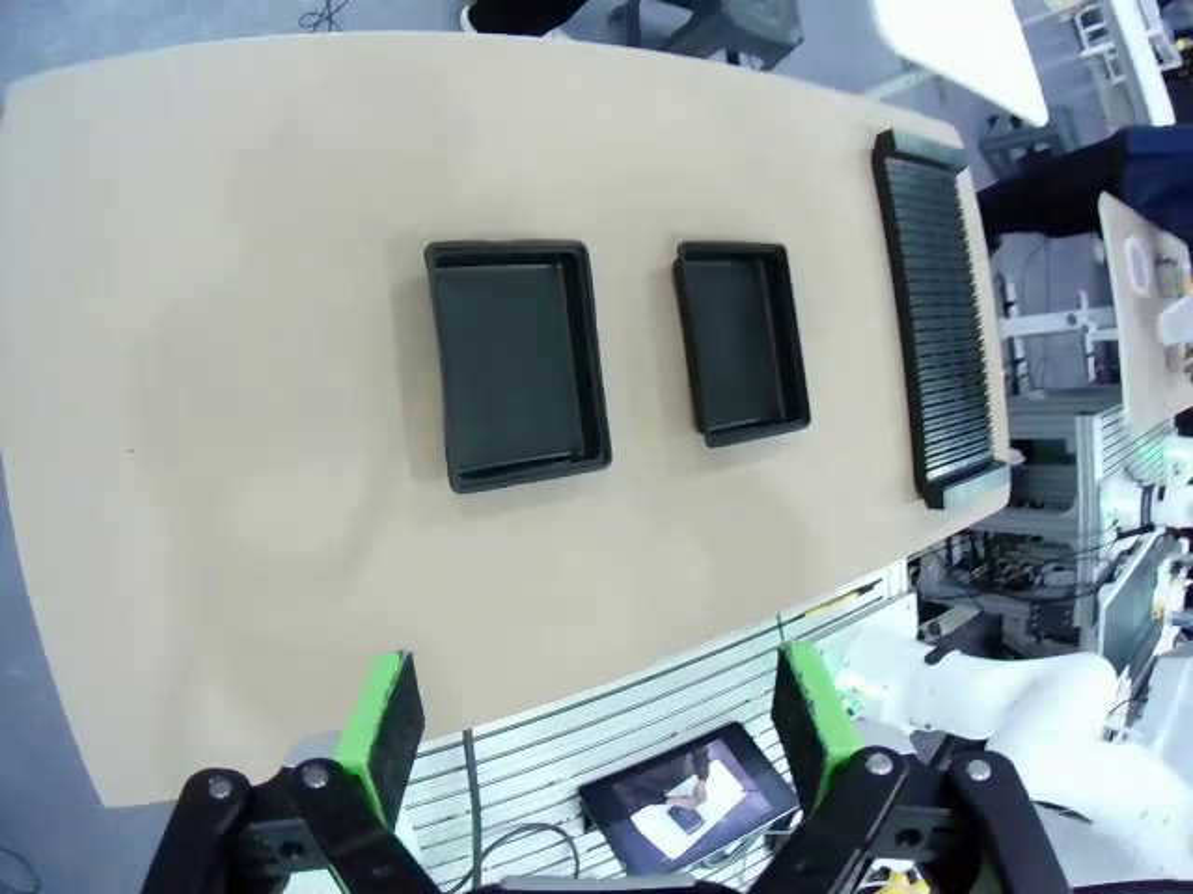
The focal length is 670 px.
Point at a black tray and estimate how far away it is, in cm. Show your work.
Pixel: (515, 325)
Edge pixels: (504, 242), (531, 479)
Size in pixels = √((531 − 504)² + (479 − 242)²) = 239 px
True size ≈ 18.8 cm
Distance from the camera = focal length × true size / size in pixels = 670 × 18.8 / 239 = 52.7 cm
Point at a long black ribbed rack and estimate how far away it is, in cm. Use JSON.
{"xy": [918, 168], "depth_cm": 76.0}
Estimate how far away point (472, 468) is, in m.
0.527
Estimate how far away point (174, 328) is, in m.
0.415
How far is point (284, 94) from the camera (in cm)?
43.9
